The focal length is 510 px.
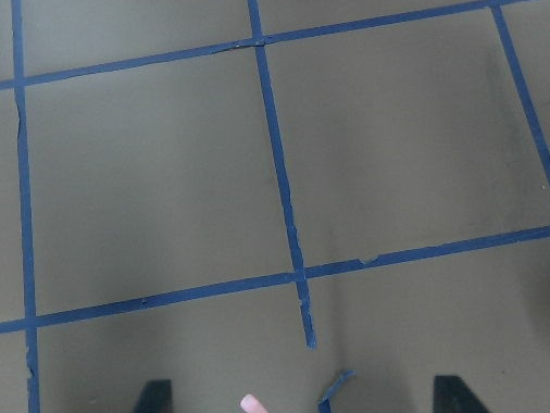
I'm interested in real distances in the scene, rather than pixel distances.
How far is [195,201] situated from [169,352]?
0.444ft

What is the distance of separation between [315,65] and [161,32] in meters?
0.160

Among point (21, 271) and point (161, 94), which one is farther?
point (161, 94)

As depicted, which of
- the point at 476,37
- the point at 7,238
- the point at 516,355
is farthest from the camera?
the point at 476,37

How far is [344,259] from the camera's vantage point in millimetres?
448

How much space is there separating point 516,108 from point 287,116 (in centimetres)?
21.7

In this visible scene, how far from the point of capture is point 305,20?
513 mm

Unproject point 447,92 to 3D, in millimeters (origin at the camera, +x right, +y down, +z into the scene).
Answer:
(165, -109, 490)

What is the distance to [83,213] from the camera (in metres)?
0.462

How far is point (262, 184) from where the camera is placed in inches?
18.41

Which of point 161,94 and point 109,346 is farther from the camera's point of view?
point 161,94

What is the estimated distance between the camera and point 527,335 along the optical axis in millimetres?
428

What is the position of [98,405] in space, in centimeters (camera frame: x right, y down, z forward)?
(-14.8, 16.7, 41.7)

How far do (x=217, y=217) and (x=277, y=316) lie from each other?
104 millimetres

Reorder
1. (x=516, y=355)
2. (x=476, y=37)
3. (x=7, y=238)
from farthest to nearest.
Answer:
(x=476, y=37) > (x=7, y=238) > (x=516, y=355)

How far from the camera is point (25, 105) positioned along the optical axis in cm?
49.2

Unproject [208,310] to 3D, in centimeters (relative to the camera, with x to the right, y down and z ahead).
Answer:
(-5.8, 9.0, 43.7)

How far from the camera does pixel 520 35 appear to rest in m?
0.506

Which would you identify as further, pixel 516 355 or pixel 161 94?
pixel 161 94

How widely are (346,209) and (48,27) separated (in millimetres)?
355

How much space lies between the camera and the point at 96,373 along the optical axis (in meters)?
0.424

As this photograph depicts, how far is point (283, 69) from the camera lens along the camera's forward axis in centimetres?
49.9

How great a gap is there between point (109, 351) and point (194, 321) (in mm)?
77
